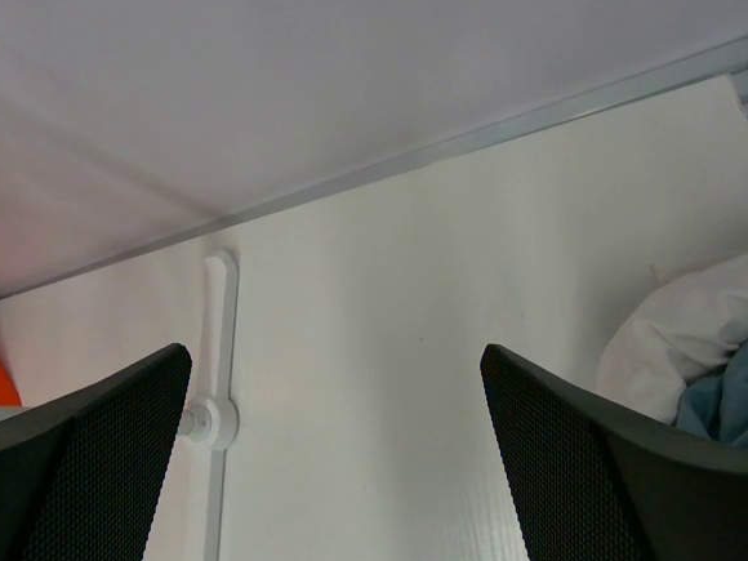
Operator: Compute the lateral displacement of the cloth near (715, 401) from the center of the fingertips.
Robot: Right by 20.7 cm
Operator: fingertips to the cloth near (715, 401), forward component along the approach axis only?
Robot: 4.4 cm
